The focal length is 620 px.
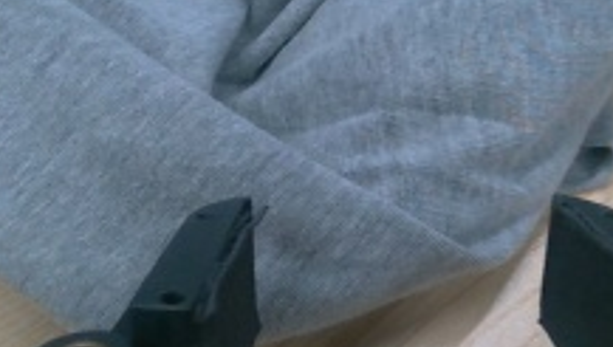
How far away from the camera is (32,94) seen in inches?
4.80

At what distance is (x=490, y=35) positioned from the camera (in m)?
0.126

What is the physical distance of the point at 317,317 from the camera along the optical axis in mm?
117

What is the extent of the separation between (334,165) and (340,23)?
0.132ft

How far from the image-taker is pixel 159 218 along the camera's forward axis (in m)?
0.116

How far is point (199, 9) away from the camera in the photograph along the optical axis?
0.158 meters

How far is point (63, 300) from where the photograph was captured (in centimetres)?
11.4

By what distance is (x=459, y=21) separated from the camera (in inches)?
5.06

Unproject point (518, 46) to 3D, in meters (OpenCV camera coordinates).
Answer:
(0.043, -0.026, 0.124)

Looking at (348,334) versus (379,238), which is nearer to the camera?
(379,238)

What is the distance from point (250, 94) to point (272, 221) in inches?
1.77

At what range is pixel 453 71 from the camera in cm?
12.5

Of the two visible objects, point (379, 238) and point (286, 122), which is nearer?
point (379, 238)

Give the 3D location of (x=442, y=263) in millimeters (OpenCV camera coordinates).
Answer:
(27, 18, 118)

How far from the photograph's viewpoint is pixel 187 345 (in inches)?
2.69

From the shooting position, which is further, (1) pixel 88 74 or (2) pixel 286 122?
(2) pixel 286 122

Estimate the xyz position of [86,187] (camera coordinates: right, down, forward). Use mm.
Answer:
(-41, 3, 118)

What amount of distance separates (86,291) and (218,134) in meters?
0.038

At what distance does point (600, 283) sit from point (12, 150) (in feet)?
0.346

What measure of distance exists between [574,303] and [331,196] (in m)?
0.046

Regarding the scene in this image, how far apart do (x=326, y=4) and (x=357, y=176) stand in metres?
0.064
